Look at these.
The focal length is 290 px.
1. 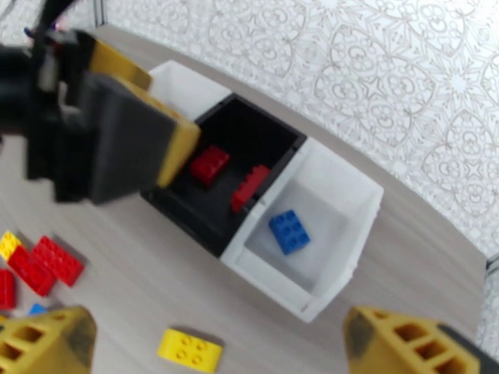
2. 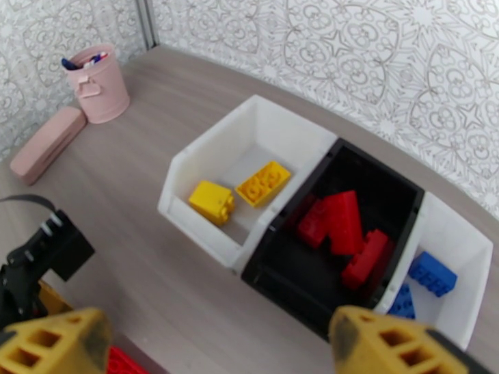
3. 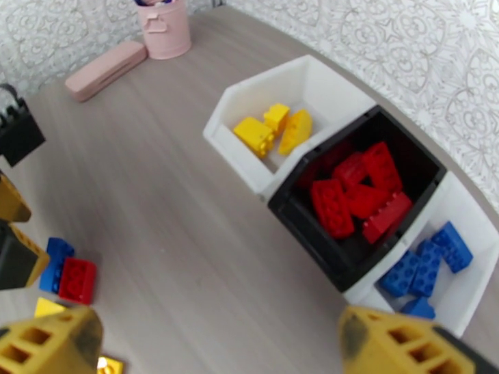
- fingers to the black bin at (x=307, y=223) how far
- ~19.1 cm
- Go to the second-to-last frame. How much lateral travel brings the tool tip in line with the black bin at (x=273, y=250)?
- right 4.8 cm
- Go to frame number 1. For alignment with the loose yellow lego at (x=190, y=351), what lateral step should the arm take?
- left 3.4 cm
